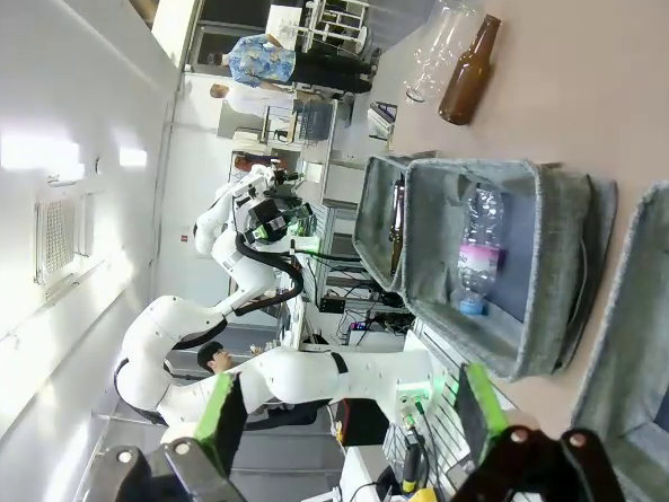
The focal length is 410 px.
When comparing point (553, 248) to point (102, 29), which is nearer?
point (553, 248)

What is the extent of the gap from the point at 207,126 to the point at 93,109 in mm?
2630

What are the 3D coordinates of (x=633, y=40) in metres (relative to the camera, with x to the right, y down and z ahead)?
(0.309, -0.222, 0.298)

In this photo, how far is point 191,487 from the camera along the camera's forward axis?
81mm

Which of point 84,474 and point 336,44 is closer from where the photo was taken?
point 84,474

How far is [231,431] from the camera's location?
122 mm

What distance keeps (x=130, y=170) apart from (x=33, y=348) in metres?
2.420

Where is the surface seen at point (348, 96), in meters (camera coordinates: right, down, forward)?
(0.140, -1.652, 4.138)

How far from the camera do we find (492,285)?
20.34 inches

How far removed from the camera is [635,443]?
0.834 ft

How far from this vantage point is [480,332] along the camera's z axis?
49.8 centimetres

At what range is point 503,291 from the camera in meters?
0.502

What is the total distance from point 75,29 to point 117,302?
2.770 meters

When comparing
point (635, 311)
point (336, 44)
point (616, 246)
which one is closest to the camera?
point (635, 311)

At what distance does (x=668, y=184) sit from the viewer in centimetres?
20.4

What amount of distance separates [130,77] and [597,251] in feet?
14.073

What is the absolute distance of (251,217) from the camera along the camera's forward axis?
2.919 feet

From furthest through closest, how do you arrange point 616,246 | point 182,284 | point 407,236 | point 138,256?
point 182,284 → point 138,256 → point 407,236 → point 616,246

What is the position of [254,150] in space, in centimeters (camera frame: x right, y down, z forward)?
(-110.9, -138.9, 544.3)

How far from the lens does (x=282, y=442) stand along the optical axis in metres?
3.422

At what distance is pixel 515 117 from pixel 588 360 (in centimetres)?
34.2

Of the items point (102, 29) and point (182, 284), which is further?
point (182, 284)

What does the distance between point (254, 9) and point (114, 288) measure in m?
4.076
